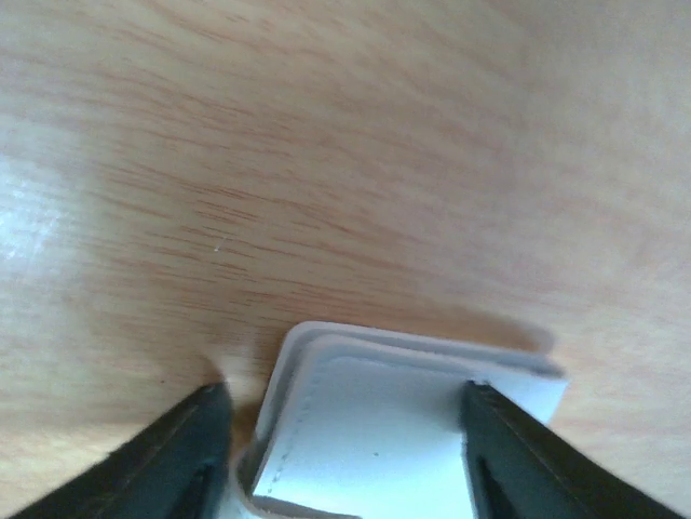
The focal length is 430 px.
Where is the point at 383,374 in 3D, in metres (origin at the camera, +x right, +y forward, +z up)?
(0.009, 0.096, -0.027)

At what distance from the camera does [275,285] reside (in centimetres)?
8.6

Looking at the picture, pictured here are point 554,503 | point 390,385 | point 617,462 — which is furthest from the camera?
point 617,462

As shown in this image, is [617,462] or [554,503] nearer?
[554,503]

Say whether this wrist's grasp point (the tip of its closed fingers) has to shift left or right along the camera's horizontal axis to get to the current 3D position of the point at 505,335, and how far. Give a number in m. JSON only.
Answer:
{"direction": "right", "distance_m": 0.043}

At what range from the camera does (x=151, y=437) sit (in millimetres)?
68

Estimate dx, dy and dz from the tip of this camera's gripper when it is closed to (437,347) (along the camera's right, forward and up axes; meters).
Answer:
(0.023, 0.010, 0.011)

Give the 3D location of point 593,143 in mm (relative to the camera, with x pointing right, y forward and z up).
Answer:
(54, 90, 24)

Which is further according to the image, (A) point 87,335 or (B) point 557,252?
(B) point 557,252

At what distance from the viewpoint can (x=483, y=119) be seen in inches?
3.17

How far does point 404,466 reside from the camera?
4.16 inches

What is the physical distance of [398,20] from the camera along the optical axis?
0.224 feet

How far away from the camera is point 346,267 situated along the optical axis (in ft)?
0.289

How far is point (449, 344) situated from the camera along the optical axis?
10.6 cm

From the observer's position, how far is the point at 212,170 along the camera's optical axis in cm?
7.1

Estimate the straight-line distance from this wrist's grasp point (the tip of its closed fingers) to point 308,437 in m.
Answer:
0.012

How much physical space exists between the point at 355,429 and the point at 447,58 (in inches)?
3.18

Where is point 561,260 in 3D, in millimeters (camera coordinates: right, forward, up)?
(54, 104, -1)

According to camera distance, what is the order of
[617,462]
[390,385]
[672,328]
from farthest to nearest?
[617,462] > [672,328] > [390,385]

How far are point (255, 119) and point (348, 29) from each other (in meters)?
0.020

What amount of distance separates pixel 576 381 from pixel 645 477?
0.096 m

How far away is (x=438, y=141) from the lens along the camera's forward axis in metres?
0.080

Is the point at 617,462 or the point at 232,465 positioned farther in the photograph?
the point at 617,462

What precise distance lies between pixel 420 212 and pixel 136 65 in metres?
0.056

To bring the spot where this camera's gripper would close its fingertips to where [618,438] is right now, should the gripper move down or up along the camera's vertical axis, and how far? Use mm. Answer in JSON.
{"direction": "down", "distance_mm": 35}

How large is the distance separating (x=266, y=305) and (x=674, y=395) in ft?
0.519

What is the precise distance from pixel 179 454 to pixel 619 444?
0.166m
